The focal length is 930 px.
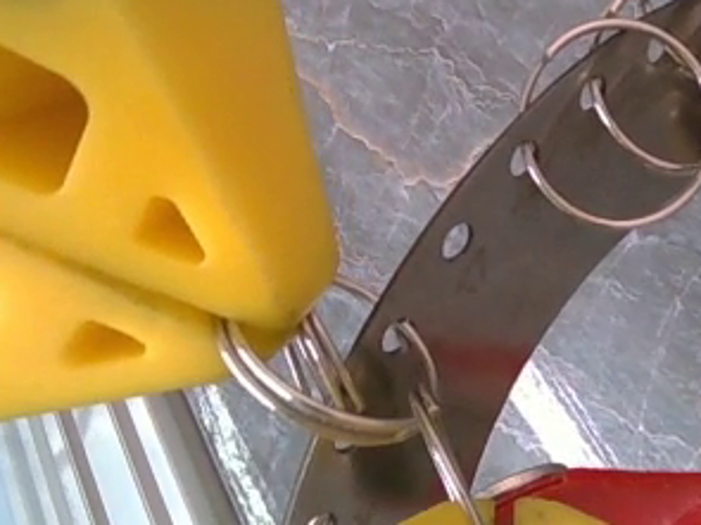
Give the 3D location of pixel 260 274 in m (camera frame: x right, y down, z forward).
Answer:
(-0.007, 0.001, 0.082)

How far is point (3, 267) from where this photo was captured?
0.082 metres

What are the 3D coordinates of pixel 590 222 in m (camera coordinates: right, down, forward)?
(0.031, -0.005, 0.117)

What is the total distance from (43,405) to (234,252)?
23 mm

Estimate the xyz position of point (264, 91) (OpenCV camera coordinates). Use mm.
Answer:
(-8, -16, 86)

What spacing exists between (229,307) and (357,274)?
214 millimetres

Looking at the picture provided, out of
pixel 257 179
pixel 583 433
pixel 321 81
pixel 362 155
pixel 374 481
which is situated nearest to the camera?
pixel 257 179

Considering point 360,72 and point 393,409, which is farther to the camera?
point 360,72

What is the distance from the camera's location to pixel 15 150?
7.9 cm

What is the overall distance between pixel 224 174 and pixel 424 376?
0.044m

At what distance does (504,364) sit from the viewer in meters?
0.119

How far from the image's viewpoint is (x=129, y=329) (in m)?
0.085

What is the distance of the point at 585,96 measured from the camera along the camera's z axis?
111mm

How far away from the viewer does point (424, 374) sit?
112mm

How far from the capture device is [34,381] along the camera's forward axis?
88 millimetres

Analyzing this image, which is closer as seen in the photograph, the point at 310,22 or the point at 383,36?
the point at 383,36

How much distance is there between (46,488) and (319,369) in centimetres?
33.3

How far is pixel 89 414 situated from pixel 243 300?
1.069 ft

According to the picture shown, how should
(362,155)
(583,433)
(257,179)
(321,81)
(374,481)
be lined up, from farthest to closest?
(321,81)
(362,155)
(583,433)
(374,481)
(257,179)

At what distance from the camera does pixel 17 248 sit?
0.082 m

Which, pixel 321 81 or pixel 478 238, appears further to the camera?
pixel 321 81

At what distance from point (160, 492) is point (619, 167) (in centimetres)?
27.2

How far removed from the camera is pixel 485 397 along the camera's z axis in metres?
0.118
